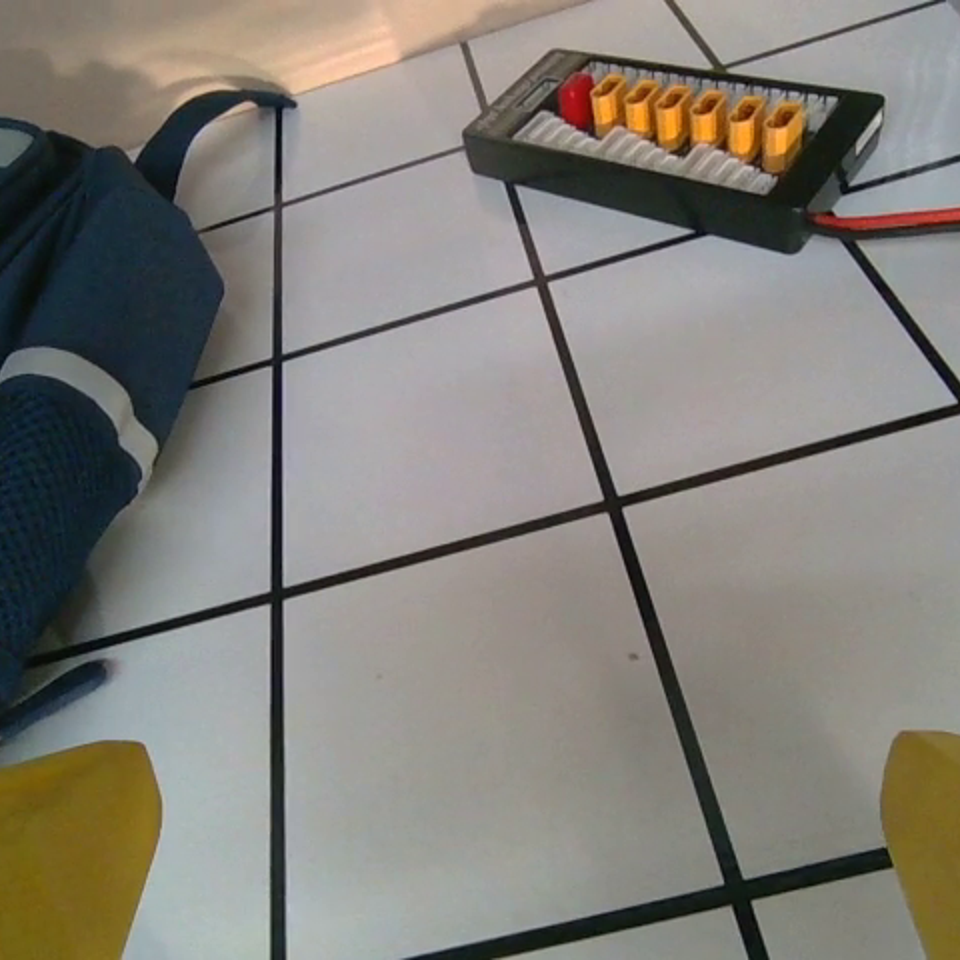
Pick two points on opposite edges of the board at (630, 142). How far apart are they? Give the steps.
Actual span ~ 14.5 cm
Edges: (476, 118), (848, 176)
Span in pixels = sqrt((848 - 476)**2 + (176 - 118)**2) = 376 px
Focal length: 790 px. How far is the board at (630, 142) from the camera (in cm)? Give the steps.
Depth = focal length * actual span / span in pixels = 790 * 14.5 / 376 = 30.5 cm
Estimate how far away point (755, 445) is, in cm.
22.1
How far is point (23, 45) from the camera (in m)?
0.369
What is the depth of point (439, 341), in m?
0.275
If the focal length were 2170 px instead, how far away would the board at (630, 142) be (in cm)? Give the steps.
Depth = focal length * actual span / span in pixels = 2170 * 14.5 / 376 = 83.7 cm
